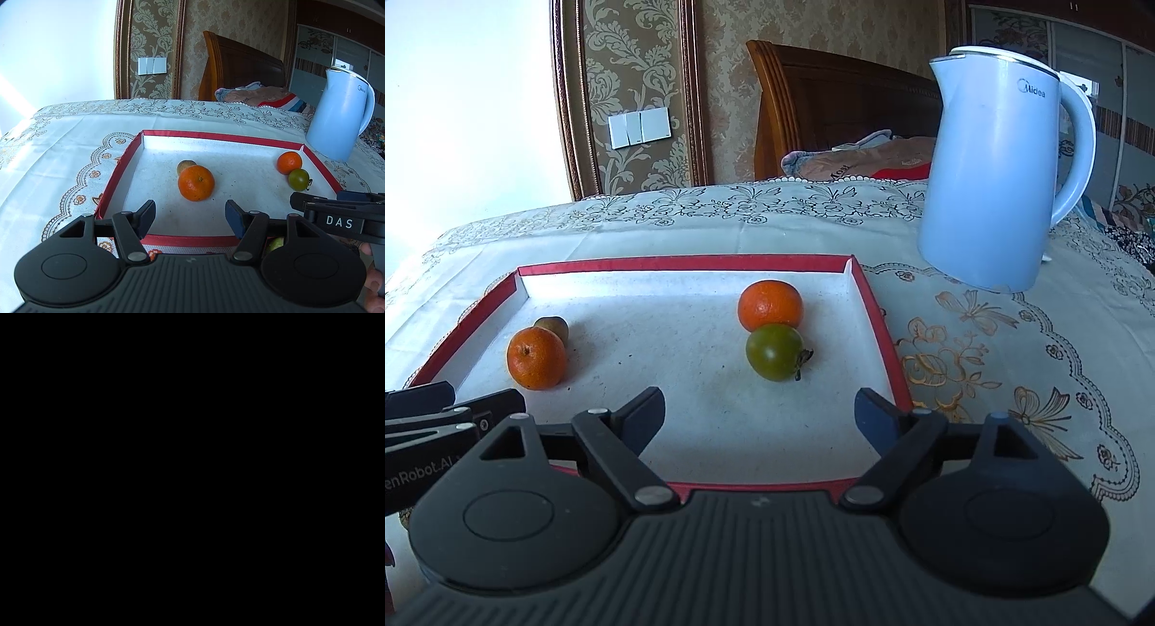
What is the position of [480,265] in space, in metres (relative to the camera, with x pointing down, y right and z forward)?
(-0.055, -0.386, 0.391)

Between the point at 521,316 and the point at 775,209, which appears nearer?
the point at 521,316

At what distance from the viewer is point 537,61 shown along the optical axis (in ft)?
1.901

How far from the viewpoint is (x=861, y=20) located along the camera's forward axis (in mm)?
1241

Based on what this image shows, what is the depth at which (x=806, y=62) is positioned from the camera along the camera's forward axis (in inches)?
41.96

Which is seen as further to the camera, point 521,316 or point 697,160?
point 697,160

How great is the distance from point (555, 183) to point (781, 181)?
580mm

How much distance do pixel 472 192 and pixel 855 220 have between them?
0.886 metres

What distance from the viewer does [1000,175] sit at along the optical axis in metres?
0.253

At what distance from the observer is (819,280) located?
28.6 centimetres

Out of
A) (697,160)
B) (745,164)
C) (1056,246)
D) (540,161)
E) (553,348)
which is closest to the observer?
(553,348)

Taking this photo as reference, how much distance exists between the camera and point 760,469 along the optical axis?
16.7cm

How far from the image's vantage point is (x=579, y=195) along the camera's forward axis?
0.789 m

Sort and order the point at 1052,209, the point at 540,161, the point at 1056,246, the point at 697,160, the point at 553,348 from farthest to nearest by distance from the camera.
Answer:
the point at 697,160
the point at 540,161
the point at 1056,246
the point at 1052,209
the point at 553,348

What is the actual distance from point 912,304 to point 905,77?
1.877 metres

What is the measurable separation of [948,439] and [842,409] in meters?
0.122

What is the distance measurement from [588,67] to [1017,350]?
967mm

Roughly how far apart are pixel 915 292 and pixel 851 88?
4.298ft

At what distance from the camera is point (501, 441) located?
0.066 m

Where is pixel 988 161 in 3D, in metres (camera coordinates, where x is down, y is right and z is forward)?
(-0.129, 0.207, 0.254)

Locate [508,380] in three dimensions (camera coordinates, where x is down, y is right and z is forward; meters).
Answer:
(0.056, -0.187, 0.217)

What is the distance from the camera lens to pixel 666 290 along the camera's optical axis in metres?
0.296

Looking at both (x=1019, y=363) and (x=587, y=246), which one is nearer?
(x=1019, y=363)
